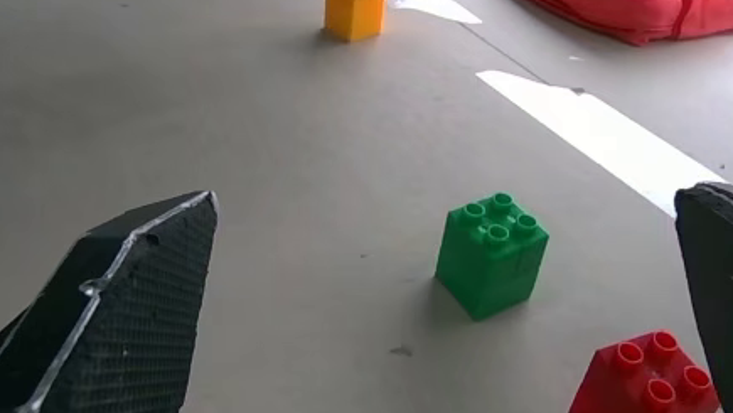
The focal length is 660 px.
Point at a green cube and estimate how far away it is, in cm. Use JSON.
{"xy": [492, 255], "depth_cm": 25.6}
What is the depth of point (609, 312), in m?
0.281
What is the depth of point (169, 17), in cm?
46.3
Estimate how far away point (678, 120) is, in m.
0.420
